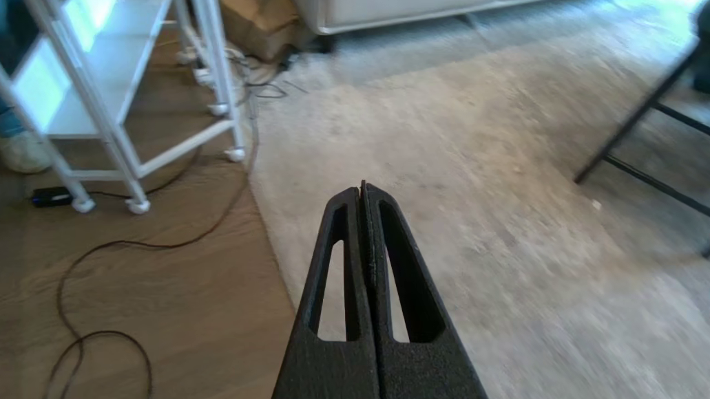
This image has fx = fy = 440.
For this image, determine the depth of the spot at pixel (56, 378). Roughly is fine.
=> ~1.0 meters.
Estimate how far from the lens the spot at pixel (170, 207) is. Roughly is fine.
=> ~1.3 meters.
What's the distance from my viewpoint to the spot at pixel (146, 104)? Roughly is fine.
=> ~1.6 meters.
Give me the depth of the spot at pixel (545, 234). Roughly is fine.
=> ~1.3 meters.
